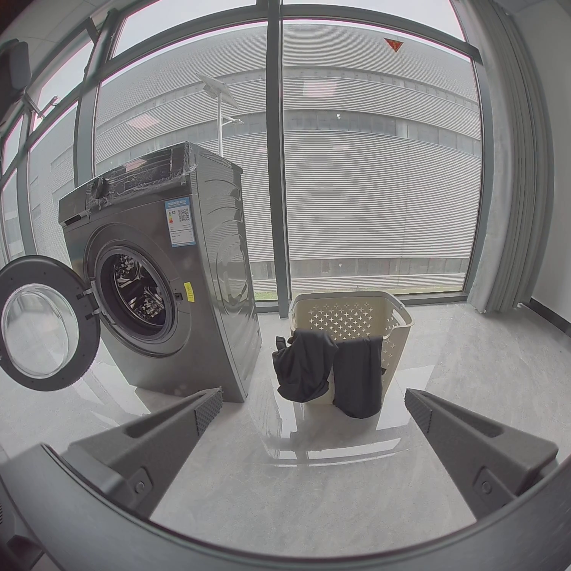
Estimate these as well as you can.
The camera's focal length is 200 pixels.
Let me know whether the cloth at (302, 365) exceeds 7cm in width.
Answer:
Yes.
whats closer to the camera the laundry basket or the cloth at (302, 365)
Answer:
The cloth.
how far away is the grey washing machine from the camera in this shot
Answer:
39.2cm.
How distant is the grey washing machine at (155, 231) from the cloth at (302, 365)?
Answer:
50.5cm.
